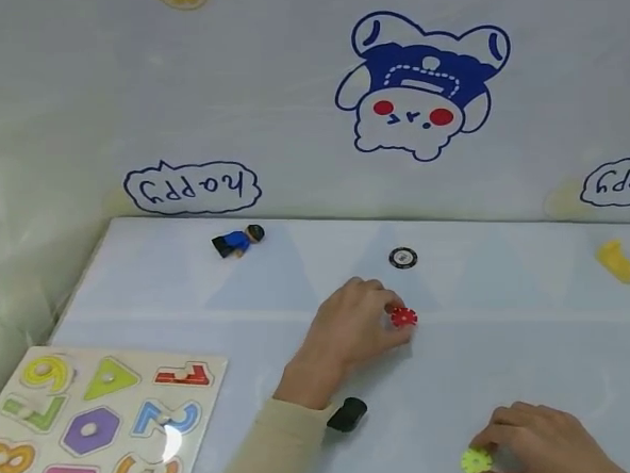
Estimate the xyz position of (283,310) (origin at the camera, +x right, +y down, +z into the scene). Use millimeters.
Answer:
(-36, 103, 649)

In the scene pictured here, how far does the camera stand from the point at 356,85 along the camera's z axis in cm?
59.9

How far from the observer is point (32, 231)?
69.5cm

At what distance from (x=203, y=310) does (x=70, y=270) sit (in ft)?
0.650

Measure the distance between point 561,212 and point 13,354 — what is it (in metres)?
0.728

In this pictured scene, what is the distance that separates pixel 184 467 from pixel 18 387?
0.693 ft

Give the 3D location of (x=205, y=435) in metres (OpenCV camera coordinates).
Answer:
(-0.111, 0.232, 0.554)

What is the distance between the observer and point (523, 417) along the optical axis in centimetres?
44.3

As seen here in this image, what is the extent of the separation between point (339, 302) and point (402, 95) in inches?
11.21

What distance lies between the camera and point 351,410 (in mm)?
515

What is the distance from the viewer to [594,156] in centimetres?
61.3

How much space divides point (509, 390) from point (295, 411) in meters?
0.245

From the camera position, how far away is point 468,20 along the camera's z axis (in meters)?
0.522

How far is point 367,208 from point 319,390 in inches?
13.41

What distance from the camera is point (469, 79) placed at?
0.571 metres

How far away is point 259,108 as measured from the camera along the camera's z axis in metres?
0.646

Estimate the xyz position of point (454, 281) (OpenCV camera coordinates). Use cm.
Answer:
(18.4, 6.7, 64.1)

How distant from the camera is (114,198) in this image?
0.767 metres
